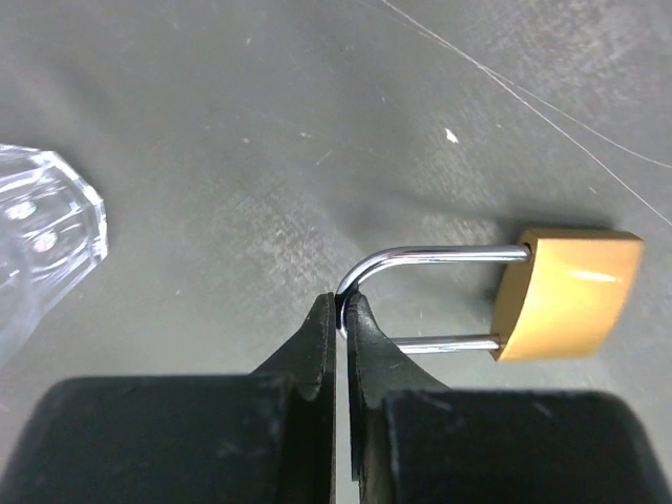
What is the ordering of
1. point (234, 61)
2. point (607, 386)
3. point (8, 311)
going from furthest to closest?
point (607, 386)
point (234, 61)
point (8, 311)

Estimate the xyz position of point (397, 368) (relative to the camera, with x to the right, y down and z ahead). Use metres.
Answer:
(0.011, 0.023, 0.083)

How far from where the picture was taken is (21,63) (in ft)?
0.504

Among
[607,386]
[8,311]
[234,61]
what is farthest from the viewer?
[607,386]

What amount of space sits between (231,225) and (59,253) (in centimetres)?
6.4

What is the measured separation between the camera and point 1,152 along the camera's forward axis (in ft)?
0.503

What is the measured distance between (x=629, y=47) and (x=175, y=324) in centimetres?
21.6

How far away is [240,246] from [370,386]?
0.399ft

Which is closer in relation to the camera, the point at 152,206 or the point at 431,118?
the point at 431,118

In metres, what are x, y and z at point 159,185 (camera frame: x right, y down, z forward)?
(-0.076, -0.028, 0.170)

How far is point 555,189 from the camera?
15.8 cm

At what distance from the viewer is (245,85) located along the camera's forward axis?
151 millimetres

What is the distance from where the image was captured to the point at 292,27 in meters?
0.142

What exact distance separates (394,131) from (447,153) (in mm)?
22

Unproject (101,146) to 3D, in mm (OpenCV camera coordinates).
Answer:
(-97, -43, 165)

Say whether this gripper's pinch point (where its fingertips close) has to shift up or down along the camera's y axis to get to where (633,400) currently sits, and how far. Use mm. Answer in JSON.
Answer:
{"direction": "down", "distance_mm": 53}

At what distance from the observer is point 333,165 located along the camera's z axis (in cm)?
16.1

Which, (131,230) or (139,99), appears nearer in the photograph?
(139,99)

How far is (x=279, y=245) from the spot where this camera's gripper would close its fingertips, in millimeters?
45

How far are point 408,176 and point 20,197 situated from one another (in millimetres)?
139

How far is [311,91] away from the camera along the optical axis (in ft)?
0.493

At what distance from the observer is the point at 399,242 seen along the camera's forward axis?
173mm

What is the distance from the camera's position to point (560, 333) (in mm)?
155

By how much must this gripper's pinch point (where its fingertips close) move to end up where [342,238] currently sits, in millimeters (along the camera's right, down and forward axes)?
(0, -25, 25)

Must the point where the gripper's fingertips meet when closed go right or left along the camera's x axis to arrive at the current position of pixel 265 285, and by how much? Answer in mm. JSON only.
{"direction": "left", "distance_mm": 36}

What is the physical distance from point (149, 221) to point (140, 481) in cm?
16.6

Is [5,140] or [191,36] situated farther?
[5,140]
